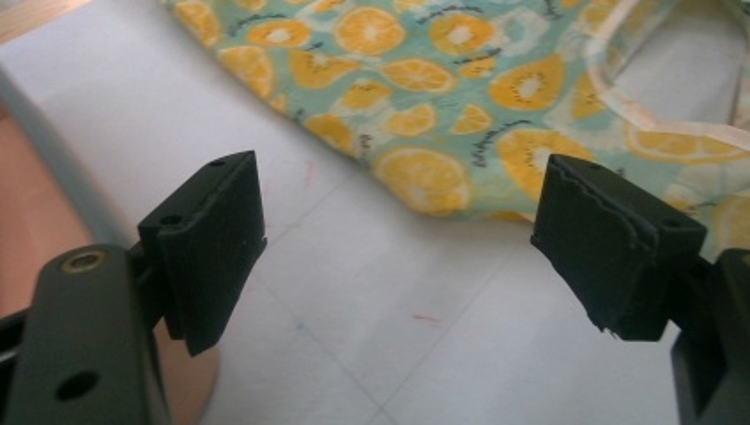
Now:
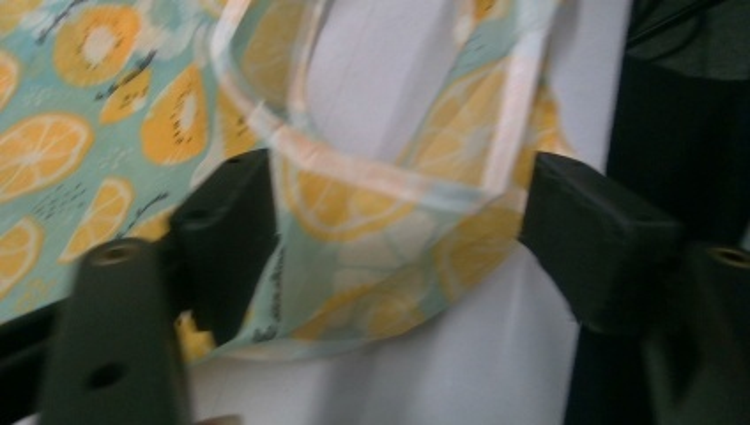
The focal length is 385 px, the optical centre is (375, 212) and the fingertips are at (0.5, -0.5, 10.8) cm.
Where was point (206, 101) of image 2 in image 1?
[563, 81]
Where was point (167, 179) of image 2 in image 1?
[517, 116]
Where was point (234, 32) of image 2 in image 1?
[606, 45]
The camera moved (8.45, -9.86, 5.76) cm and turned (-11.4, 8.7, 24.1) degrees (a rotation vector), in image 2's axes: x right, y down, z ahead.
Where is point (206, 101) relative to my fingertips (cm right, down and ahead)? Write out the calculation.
Same point in image 1: (563, 81)
Lens distortion: small
Without the rotation = (563, 81) rotated by (11.4, -8.7, -24.1) degrees = (424, -60)
Shift in x = 424 - 206 = 218 px
Pixels from centre = 424 - 375 = 49 px
Depth = (focal length × move right - pixels from centre × move ahead) / shift = (385 × 8.45 - 49 × 5.76) / 218 = (3253.25 - 282.24) / 218 = 2971.01 / 218 = 13.6 cm
Right of the camera = (x - centre x) × depth / focal length = (206 - 375) × 13.6 / 385 = -6.0 cm
Down from the camera = (y - centre y) × depth / focal length = (101 - 212) × 13.6 / 385 = -3.9 cm
Offset = (right, down, depth) - fingertips = (-6.0, -3.9, 13.6) - (0.5, -0.5, 10.8) = (-6.5, -3.4, 2.8) cm
Is that point where the fingertips would close? no
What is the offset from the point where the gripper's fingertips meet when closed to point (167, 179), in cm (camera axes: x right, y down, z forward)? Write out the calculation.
Same point in image 1: (517, 116)
Lens distortion: small
Without the rotation = (517, 116) rotated by (11.4, -8.7, -24.1) degrees = (395, -5)
Shift in x = 395 - 167 = 228 px
Pixels from centre = 395 - 375 = 20 px
Depth = (focal length × move right - pixels from centre × move ahead) / shift = (385 × 8.45 - 20 × 5.76) / 228 = (3253.25 - 115.2) / 228 = 3138.05 / 228 = 13.8 cm
Right of the camera = (x - centre x) × depth / focal length = (167 - 375) × 13.8 / 385 = -7.5 cm
Down from the camera = (y - centre y) × depth / focal length = (179 - 212) × 13.8 / 385 = -1.2 cm
Offset = (right, down, depth) - fingertips = (-7.5, -1.2, 13.8) - (0.5, -0.5, 10.8) = (-8.0, -0.7, 3.0) cm
Is that point where the fingertips would close? no
